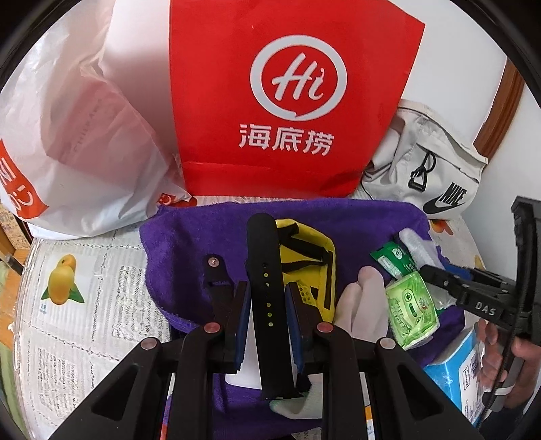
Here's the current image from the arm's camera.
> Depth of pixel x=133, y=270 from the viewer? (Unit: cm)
about 18.1 centimeters
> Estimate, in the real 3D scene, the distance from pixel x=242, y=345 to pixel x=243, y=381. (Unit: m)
about 0.059 meters
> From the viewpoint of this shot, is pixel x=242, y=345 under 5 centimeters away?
nope
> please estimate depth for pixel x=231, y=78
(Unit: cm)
about 13.5 centimeters
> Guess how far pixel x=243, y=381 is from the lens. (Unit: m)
about 0.109 meters
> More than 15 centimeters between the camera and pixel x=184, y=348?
nope
